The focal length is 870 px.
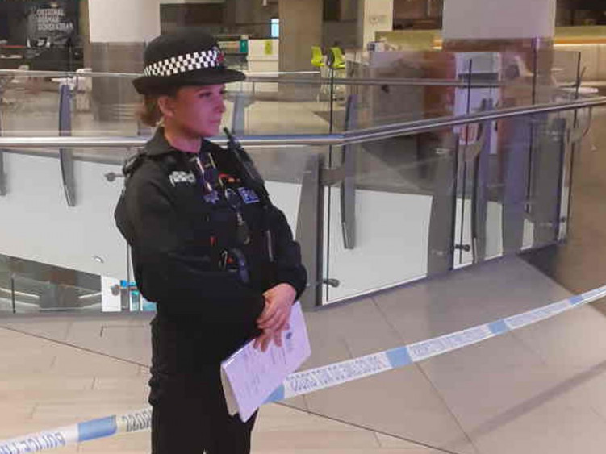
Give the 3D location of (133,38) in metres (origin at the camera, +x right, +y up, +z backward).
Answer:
(-2.36, 2.63, -12.18)

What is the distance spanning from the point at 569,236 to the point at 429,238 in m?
1.46

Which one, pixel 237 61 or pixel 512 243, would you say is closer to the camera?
pixel 512 243

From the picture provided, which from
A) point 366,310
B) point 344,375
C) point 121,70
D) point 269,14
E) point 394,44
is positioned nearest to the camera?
point 344,375

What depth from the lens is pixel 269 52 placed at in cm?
1956

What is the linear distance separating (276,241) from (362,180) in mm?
3027

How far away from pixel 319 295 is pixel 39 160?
268 centimetres

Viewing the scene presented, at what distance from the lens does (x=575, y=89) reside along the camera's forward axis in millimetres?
6601

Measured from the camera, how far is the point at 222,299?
175cm

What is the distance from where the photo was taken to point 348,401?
3.31 meters

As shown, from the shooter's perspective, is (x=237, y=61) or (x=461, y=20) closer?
(x=461, y=20)

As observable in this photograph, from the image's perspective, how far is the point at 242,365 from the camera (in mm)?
1825

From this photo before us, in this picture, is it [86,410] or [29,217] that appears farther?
[29,217]

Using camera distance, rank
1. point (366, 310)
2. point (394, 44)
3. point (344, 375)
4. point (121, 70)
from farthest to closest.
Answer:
point (394, 44) > point (121, 70) > point (366, 310) > point (344, 375)

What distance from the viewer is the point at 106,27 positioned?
1209 centimetres

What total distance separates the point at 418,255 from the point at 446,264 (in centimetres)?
27

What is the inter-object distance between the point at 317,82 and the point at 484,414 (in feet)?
16.5

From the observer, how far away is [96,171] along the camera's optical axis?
524 centimetres

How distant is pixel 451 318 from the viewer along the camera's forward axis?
4.34m

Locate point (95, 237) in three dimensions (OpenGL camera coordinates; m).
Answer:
(-1.31, -0.07, -5.51)

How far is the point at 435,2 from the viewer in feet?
70.9

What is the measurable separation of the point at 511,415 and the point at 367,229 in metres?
1.92

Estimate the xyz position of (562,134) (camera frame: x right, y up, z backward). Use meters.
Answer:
(1.80, 0.64, -6.00)
